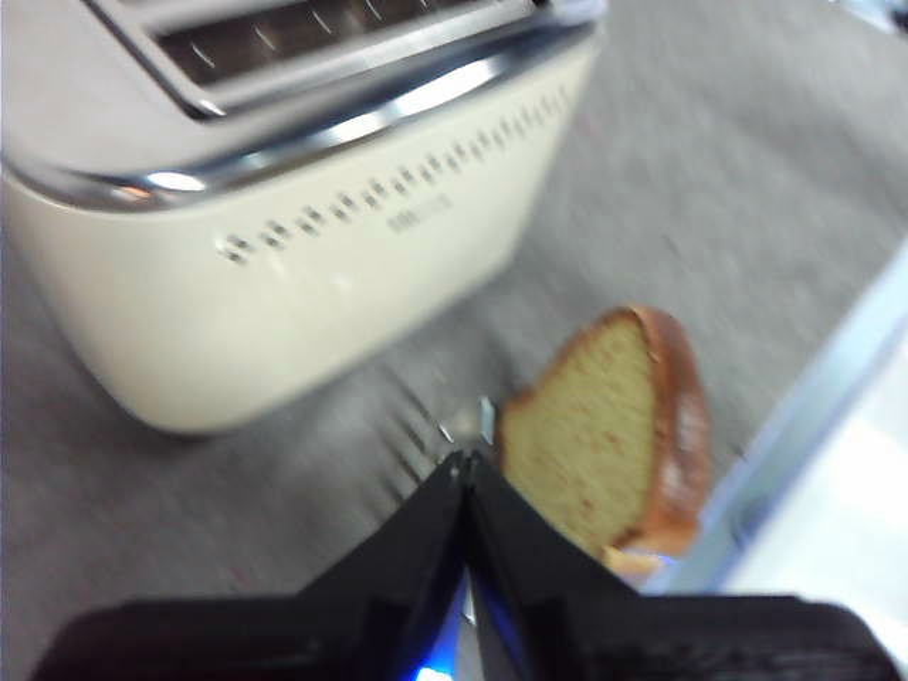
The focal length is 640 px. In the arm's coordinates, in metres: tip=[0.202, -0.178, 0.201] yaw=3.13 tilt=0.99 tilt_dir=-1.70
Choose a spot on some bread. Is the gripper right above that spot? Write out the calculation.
Bread: pixel (605, 426)
Going straight down, the gripper lands at: (391, 651)
Gap right in the image ≈ 0.070 m
Gap up in the image ≈ 0.064 m
Image right, in the arm's axes = (cos(yaw), sin(yaw)) = (cos(3.13), sin(3.13)) = (-1.000, 0.012)
Image up, in the arm's axes = (-sin(yaw), cos(yaw)) = (-0.012, -1.000)
Move = gap right * image right + gap up * image up = 0.070 * (-1.000, 0.012) + 0.064 * (-0.012, -1.000) = (-0.071, -0.063) m
New position = tip + move = (0.202, -0.178) + (-0.071, -0.063) = (0.131, -0.241) m
Length of the move = sqrt((-0.071)^2 + (-0.063)^2) = 0.095 m
Lined up (within 0.02 m)? 0.095 >= 0.02, so no
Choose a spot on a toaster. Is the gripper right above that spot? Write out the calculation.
Toaster: pixel (283, 268)
Going straight down, the gripper lands at: (391, 651)
Gap right in the image ≈ -0.056 m
Gap up in the image ≈ 0.101 m
Image right, in the arm's axes = (cos(yaw), sin(yaw)) = (cos(3.13), sin(3.13)) = (-1.000, 0.012)
Image up, in the arm's axes = (-sin(yaw), cos(yaw)) = (-0.012, -1.000)
Move = gap right * image right + gap up * image up = -0.056 * (-1.000, 0.012) + 0.101 * (-0.012, -1.000) = (0.055, -0.102) m
New position = tip + move = (0.202, -0.178) + (0.055, -0.102) = (0.257, -0.280) m
Length of the move = sqrt(0.055^2 + (-0.102)^2) = 0.116 m
Lined up (within 0.02 m)? 0.116 >= 0.02, so no
